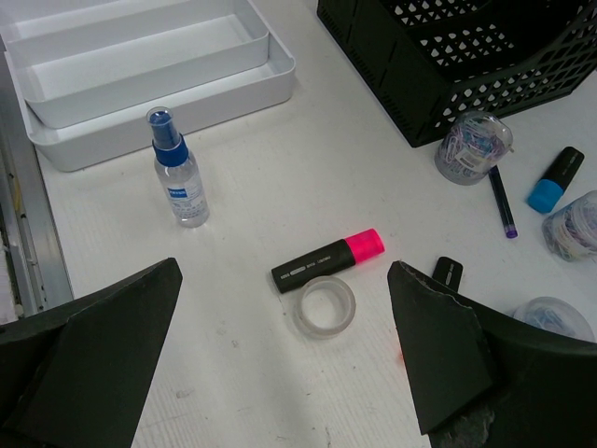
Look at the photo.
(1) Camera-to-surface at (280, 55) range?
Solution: 416mm or so.
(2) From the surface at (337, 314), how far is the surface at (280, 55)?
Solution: 295mm or so.
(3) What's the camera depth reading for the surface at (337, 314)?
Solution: I'd estimate 319mm.
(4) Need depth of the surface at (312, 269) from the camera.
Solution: About 322mm from the camera.
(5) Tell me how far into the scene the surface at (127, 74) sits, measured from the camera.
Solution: It's about 416mm away.
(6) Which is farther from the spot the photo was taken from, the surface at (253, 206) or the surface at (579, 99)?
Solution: The surface at (579, 99) is farther.
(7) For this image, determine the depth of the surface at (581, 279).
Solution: About 358mm.
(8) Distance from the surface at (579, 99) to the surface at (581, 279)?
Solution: I get 267mm.
